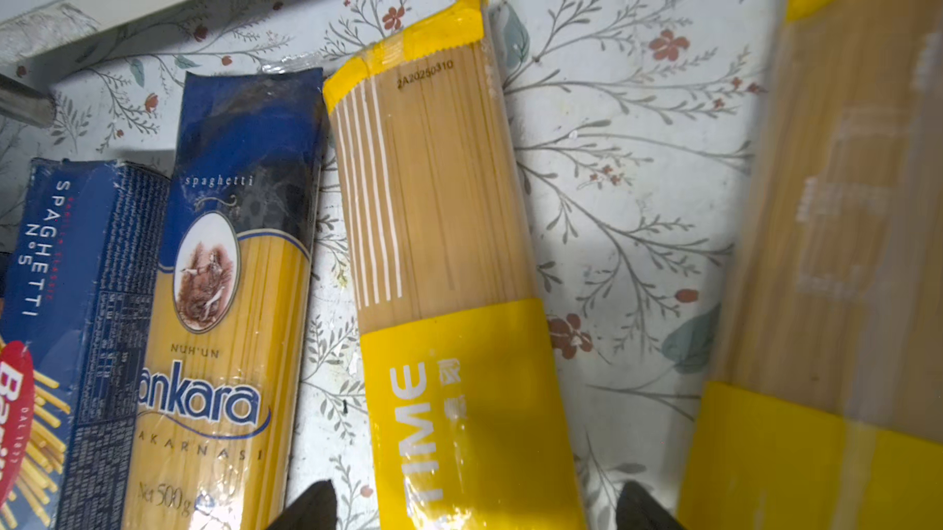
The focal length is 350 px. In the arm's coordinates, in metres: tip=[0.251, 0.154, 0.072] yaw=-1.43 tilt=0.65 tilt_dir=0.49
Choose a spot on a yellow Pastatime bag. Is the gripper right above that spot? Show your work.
Yellow Pastatime bag: at (454, 377)
Where the gripper would land: (496, 463)
Gap right in the picture ≈ -0.015 m
Gap up in the picture ≈ 0.028 m
Picture right, in the arm's axes = (cos(yaw), sin(yaw)) = (cos(-1.43), sin(-1.43)) = (0.140, -0.990)
Picture up, in the arm's axes = (-sin(yaw), cos(yaw)) = (0.990, 0.140)
Move = gap right × picture right + gap up × picture up = -0.015 × (0.140, -0.990) + 0.028 × (0.990, 0.140) = (0.026, 0.019) m
Target = tip + move = (0.251, 0.154) + (0.026, 0.019) = (0.277, 0.173) m
Distance to move = √(0.026² + 0.019²) = 0.032 m
Lined up (within 0.02 m)? 0.032 ≥ 0.02, so no
